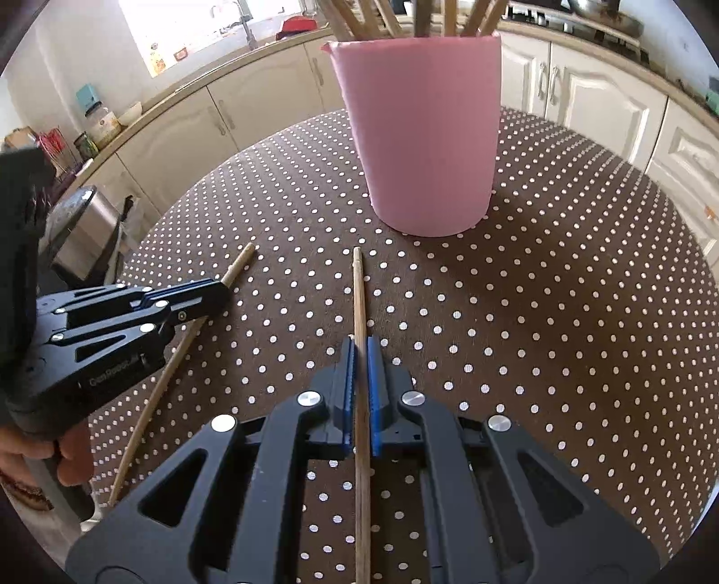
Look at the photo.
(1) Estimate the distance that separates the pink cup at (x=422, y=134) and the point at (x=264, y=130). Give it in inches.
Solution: 47.9 in
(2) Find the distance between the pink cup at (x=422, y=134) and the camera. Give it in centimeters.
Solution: 10.9 cm
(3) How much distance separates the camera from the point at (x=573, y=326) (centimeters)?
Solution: 11.5 cm
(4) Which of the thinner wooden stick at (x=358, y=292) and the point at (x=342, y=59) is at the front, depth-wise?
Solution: the point at (x=342, y=59)
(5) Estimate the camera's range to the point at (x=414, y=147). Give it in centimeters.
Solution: 11.6 cm
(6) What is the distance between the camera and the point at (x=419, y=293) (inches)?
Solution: 5.8 in
